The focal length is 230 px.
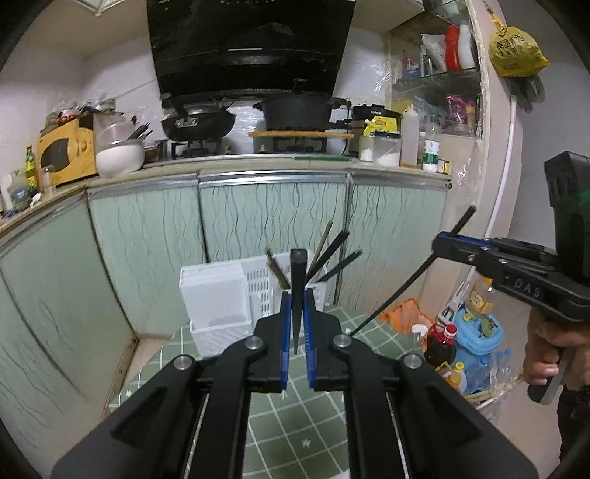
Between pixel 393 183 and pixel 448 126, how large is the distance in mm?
457

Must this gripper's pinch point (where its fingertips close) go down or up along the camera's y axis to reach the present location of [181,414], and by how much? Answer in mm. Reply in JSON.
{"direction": "down", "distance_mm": 16}

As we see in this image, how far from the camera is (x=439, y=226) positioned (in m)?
0.786

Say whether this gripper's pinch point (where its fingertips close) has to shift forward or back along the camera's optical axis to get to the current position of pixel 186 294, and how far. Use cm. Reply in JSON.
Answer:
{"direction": "forward", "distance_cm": 18.5}

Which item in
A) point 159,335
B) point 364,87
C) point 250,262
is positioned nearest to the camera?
point 250,262

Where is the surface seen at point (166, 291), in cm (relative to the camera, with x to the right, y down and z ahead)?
(-47.6, 17.7, 73.4)

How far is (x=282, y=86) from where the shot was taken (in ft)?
3.034

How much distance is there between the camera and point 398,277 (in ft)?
2.771

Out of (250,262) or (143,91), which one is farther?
(143,91)

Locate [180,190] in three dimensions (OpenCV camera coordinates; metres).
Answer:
(-0.337, -0.157, 0.596)

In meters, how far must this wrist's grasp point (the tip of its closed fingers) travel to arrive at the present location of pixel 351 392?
0.077

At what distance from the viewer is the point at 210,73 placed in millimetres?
796

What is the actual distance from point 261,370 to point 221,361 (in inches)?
0.56

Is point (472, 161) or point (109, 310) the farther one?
point (109, 310)

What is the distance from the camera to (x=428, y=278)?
0.874 meters

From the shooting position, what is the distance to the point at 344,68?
0.963 meters

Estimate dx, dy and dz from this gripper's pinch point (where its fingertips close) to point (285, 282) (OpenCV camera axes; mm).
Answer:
(-14, 25, 214)

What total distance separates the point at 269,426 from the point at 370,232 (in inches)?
25.10

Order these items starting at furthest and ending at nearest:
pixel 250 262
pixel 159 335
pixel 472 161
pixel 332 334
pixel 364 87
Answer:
pixel 364 87
pixel 159 335
pixel 472 161
pixel 250 262
pixel 332 334

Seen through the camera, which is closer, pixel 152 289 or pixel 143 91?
pixel 152 289

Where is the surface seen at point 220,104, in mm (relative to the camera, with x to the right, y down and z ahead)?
(-293, -554, 742)

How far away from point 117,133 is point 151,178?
0.230 meters

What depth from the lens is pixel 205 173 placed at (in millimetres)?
597

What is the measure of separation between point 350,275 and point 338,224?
20.0cm

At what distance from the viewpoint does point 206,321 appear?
0.343 meters

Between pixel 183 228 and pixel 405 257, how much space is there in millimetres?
798

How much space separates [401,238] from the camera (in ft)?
2.518
